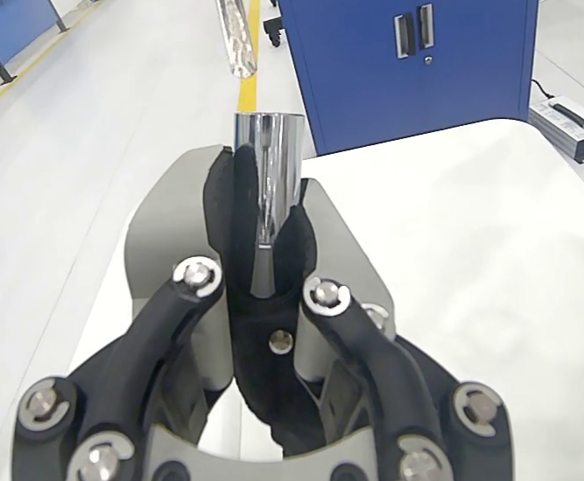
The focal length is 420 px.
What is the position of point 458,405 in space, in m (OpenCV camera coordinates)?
(0.029, 0.029, 0.078)

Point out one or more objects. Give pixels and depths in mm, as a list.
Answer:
- chrome cylinder (270,140): 108 mm

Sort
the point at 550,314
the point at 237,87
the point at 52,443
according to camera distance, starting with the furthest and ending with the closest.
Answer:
the point at 237,87, the point at 550,314, the point at 52,443

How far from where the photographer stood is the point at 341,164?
0.598m

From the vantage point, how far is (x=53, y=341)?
1.306 metres

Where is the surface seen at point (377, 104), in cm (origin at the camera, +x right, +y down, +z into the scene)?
(23.9, -37.7, 114.4)

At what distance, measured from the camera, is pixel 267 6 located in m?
3.080

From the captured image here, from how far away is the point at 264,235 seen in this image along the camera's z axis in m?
0.108

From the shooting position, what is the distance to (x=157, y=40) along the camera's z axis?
3.182 m

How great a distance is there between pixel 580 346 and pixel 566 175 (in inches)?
8.50

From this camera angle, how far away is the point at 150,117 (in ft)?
7.330

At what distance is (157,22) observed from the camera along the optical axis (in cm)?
355.6

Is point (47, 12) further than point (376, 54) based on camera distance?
Yes

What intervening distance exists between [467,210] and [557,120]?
44.47 inches

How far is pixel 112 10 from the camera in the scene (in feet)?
14.528

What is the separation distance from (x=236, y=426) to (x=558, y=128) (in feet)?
4.555

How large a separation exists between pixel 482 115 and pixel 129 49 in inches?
119.49

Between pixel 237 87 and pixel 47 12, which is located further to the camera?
pixel 47 12
